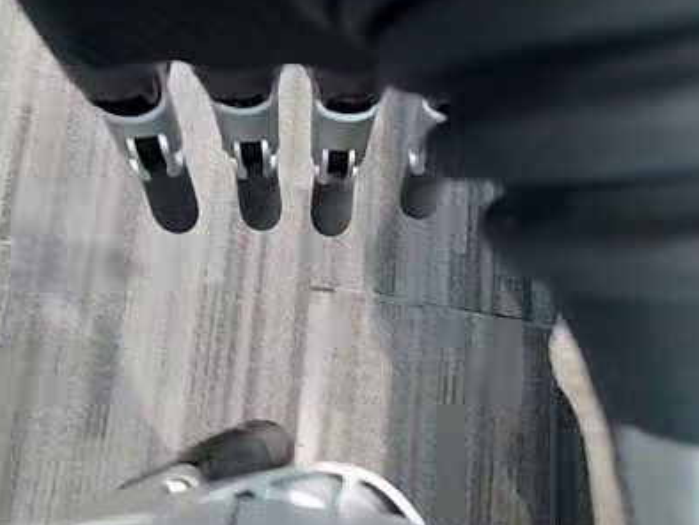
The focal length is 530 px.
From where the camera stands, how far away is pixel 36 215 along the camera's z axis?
520 millimetres

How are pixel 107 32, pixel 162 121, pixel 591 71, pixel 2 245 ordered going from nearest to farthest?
pixel 591 71, pixel 107 32, pixel 162 121, pixel 2 245

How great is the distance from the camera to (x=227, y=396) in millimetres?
544

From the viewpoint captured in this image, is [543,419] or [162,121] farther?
[543,419]

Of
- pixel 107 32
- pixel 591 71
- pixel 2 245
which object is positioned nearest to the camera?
pixel 591 71

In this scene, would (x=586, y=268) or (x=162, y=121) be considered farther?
(x=162, y=121)

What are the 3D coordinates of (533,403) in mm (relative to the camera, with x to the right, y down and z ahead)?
(209, 163, 631)

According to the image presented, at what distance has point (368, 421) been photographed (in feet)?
1.90

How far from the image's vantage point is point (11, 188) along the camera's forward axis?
518mm

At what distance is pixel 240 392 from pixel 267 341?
60 millimetres

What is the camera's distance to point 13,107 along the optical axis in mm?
535

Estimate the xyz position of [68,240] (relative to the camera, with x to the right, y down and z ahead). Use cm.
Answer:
(-28.5, -2.2, 52.4)

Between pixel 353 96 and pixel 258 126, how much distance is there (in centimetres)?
3.1

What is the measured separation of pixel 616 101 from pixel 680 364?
0.03 meters

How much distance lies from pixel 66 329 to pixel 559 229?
0.54 meters

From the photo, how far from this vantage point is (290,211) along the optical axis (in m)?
0.60

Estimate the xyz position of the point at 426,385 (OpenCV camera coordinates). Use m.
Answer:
(0.085, 0.138, 0.603)

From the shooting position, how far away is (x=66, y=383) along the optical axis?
50.0 cm

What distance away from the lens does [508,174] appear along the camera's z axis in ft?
0.21

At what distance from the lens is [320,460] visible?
1.836ft

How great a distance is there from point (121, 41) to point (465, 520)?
616 mm

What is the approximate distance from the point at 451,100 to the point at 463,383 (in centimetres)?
58.3

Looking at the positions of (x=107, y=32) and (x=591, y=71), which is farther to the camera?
(x=107, y=32)
